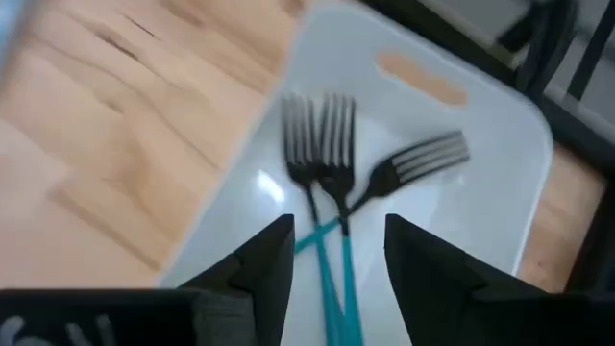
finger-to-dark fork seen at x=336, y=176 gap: 3.6 inches
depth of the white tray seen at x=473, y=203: 7.0 inches
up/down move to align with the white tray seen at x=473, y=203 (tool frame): down 0.9 inches
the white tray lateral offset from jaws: right 3.2 inches
